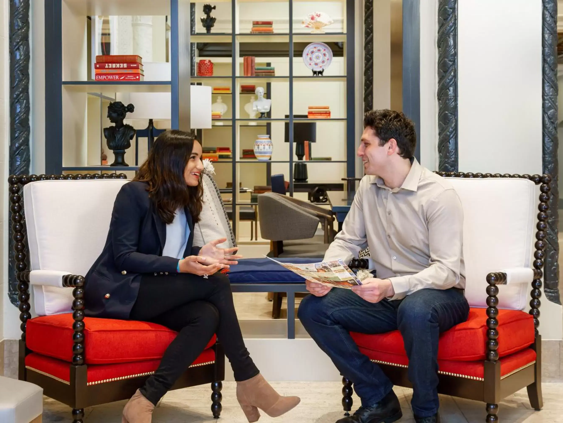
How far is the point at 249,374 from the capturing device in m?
2.53

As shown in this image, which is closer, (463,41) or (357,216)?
(357,216)

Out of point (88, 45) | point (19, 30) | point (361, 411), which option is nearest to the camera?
point (361, 411)

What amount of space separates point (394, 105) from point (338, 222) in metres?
0.98

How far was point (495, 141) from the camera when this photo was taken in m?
3.27

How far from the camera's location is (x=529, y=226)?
2.82m

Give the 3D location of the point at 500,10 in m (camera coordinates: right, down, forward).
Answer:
(1.07, -0.98, 3.24)

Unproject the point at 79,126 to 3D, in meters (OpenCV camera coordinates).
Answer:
(-1.10, -0.46, 3.57)

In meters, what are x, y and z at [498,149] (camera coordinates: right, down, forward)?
(1.07, -0.31, 3.27)

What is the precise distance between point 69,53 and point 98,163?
1.00m

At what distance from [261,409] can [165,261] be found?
2.25ft

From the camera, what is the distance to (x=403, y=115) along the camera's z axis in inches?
103

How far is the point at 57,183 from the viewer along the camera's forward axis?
9.14ft

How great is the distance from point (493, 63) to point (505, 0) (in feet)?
1.01

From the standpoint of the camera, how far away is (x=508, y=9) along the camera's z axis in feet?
10.6

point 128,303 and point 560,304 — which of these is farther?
point 560,304

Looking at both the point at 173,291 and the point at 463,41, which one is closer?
the point at 173,291

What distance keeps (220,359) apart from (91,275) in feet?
2.04

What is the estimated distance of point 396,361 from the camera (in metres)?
2.51

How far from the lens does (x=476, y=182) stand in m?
2.86

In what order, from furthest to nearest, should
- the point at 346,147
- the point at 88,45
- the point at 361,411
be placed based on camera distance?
1. the point at 346,147
2. the point at 88,45
3. the point at 361,411

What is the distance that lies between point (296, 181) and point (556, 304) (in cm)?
416

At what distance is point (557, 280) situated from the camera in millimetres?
3281
